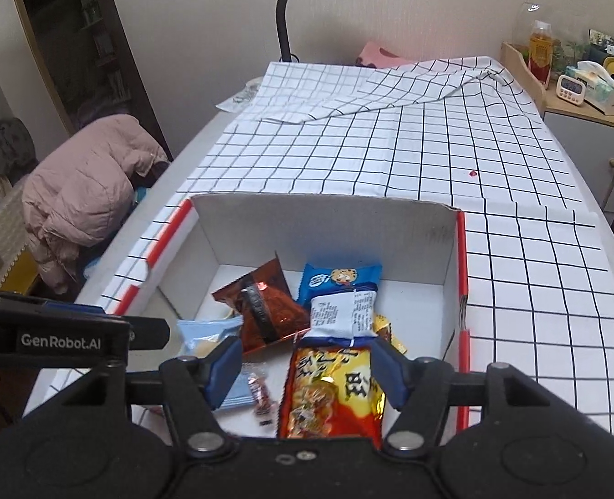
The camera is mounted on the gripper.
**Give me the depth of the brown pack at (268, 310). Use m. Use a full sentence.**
In this image, the depth of the brown pack at (268, 310) is roughly 0.303 metres.

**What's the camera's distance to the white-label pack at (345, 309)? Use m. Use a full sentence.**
The white-label pack at (345, 309) appears at a camera distance of 0.283 metres.

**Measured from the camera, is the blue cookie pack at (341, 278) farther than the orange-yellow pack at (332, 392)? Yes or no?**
yes

